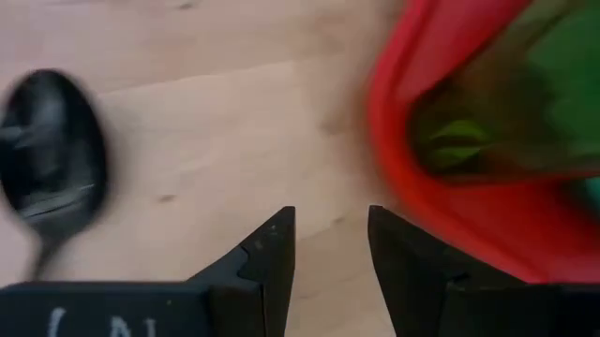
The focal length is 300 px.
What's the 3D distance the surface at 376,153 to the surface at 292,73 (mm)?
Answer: 66 mm.
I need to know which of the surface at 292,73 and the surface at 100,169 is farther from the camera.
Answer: The surface at 292,73.
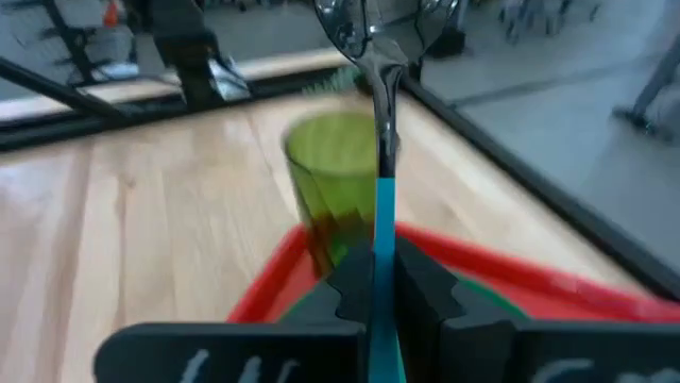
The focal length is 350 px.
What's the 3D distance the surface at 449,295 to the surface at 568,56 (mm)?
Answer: 3644 mm.
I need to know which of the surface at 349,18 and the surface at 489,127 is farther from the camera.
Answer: The surface at 489,127.
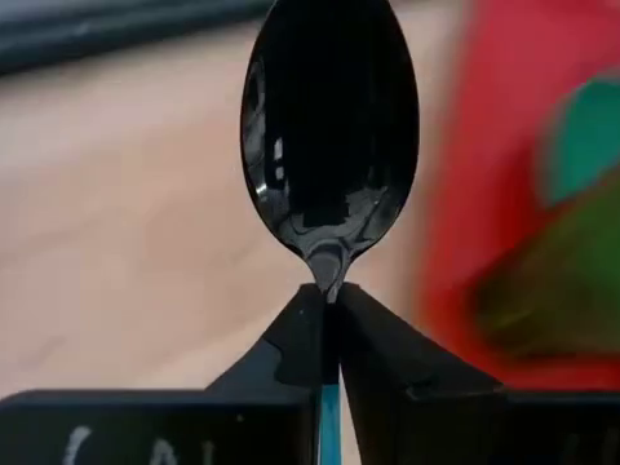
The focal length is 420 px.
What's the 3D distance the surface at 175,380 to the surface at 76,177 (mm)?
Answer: 131 mm.
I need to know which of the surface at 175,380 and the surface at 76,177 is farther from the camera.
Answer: The surface at 76,177.
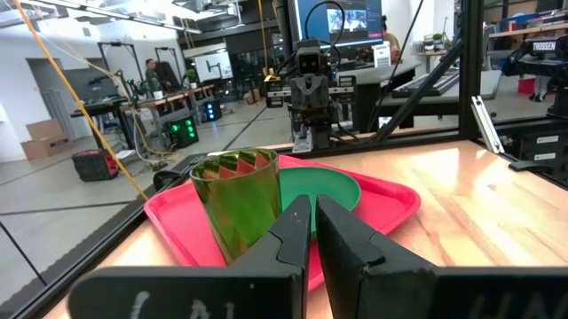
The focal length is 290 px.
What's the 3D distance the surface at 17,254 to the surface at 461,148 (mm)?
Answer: 3094 mm.
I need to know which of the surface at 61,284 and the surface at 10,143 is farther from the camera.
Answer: The surface at 10,143.
